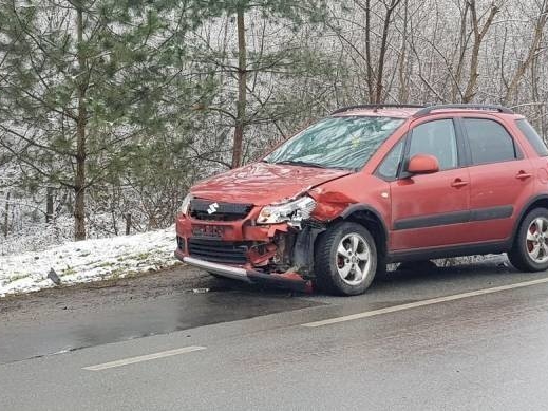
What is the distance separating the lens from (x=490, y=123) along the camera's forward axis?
10029 millimetres

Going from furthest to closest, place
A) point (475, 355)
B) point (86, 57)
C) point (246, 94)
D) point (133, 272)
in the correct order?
1. point (246, 94)
2. point (86, 57)
3. point (133, 272)
4. point (475, 355)

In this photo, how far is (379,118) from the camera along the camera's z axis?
9.68 meters

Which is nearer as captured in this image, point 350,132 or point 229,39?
point 350,132

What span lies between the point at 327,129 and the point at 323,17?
7.89m

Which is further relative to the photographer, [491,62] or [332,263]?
[491,62]

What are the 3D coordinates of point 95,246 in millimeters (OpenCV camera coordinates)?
(-2089, 482, 11394)

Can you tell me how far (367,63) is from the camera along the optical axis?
16.1 meters

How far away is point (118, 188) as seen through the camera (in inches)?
733

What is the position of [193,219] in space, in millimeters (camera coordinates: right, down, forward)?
(-735, 126, 8898)

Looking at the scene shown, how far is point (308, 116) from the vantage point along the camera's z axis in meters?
19.3

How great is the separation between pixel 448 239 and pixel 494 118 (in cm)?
155

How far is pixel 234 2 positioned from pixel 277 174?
869cm

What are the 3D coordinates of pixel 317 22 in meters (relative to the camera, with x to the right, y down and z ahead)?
(0.78, -3.31, 17.54)

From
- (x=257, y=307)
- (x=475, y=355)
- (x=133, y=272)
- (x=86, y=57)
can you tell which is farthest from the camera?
(x=86, y=57)

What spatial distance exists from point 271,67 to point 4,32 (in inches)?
192

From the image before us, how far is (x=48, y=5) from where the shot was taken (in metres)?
16.6

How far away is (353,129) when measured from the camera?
969 cm

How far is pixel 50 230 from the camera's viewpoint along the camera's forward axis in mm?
30232

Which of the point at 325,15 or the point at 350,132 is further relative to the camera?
the point at 325,15

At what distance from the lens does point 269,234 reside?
27.4ft

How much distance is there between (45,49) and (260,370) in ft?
37.9

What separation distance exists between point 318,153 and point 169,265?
7.19 ft
